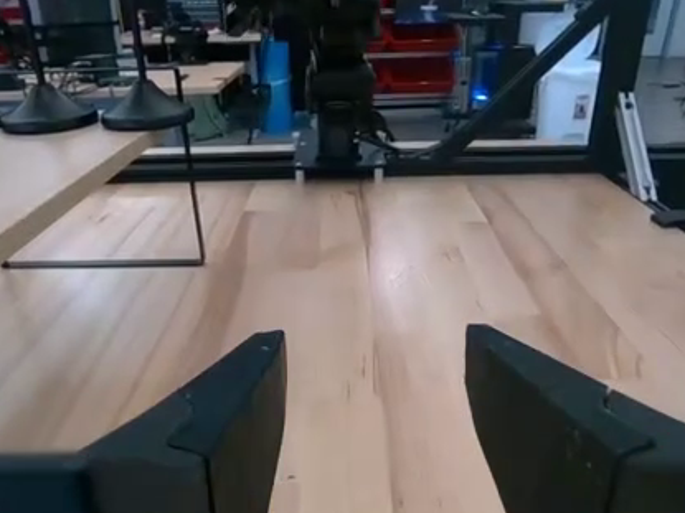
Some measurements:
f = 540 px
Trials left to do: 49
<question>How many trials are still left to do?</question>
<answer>49 trials</answer>
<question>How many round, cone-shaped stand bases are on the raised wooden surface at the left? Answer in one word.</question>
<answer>Two</answer>
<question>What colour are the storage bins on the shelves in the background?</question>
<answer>Red</answer>
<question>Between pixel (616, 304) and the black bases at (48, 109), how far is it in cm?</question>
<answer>46.0</answer>
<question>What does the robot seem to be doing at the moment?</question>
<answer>It seems to be holding its open, empty gripper over a mostly clear wooden table.</answer>
